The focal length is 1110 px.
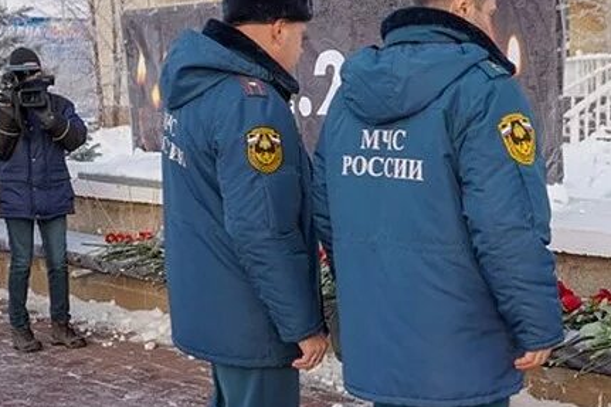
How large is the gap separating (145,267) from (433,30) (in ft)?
14.9

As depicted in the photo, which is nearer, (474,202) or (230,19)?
(474,202)

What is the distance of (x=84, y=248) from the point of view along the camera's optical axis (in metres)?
8.00

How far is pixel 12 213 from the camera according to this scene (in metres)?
7.26

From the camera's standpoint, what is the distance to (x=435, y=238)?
9.26 ft

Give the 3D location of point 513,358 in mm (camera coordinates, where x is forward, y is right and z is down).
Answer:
(2888, 551, 409)

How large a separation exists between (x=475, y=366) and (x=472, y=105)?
26.4 inches

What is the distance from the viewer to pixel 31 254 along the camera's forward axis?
7.53m

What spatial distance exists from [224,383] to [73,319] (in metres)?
5.10

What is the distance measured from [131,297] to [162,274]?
96 centimetres

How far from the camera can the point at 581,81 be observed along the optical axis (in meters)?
17.3

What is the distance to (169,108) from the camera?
11.6 feet

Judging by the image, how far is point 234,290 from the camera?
3.37m

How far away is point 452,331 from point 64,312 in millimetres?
5085

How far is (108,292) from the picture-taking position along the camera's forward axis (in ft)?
27.1

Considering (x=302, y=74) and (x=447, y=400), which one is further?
(x=302, y=74)

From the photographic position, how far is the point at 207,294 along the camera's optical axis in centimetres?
341

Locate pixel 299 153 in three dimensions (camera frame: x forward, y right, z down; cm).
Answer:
(338, -1, -15)

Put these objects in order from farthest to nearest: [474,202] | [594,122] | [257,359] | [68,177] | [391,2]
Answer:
[594,122] → [68,177] → [391,2] → [257,359] → [474,202]

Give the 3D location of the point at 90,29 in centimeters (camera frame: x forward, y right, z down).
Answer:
(3467, -634, -515)

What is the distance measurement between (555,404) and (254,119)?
2.65 m

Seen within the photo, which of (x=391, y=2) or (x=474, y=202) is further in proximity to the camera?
(x=391, y=2)

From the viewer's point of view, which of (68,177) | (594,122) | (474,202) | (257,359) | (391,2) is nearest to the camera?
(474,202)
